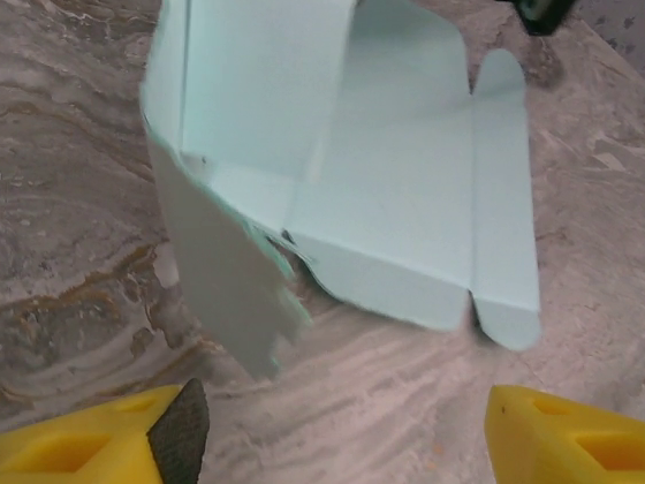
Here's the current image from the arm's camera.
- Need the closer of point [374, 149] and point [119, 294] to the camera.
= point [119, 294]
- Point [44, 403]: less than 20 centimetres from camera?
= Yes.
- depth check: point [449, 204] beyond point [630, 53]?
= No.
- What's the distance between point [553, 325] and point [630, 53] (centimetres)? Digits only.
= 50.1
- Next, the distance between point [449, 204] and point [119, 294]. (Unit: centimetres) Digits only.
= 17.8
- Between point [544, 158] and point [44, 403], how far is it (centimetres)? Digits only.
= 33.3
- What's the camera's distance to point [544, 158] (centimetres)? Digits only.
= 32.9
